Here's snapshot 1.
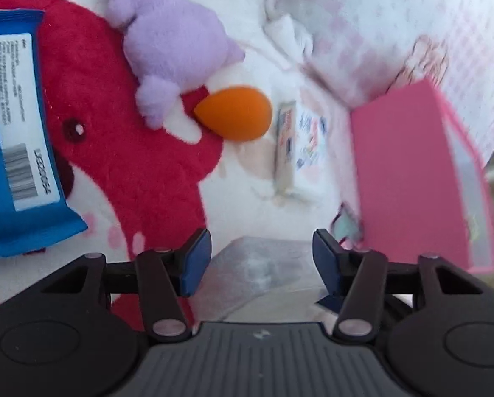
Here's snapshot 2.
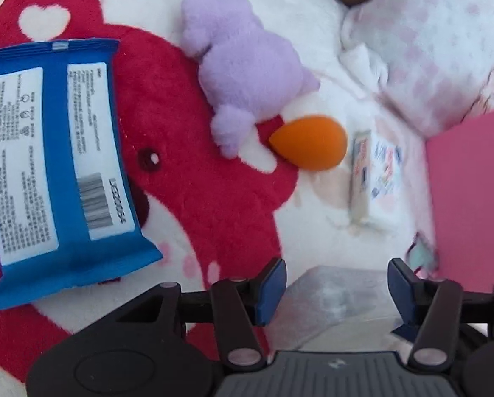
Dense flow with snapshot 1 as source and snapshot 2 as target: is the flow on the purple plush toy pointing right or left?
right
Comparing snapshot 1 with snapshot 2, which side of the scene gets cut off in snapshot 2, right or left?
right
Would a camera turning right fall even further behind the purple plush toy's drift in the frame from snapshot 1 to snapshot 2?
no
